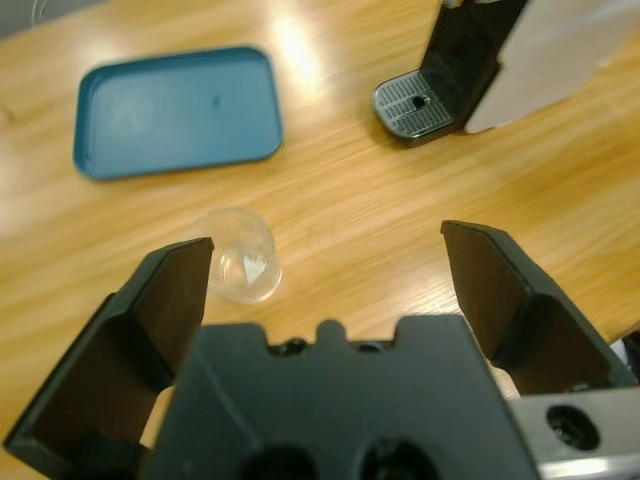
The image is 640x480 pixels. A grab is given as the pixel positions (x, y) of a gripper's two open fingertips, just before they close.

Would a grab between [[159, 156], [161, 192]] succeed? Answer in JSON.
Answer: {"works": true}

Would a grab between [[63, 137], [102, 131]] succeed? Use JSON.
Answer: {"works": true}

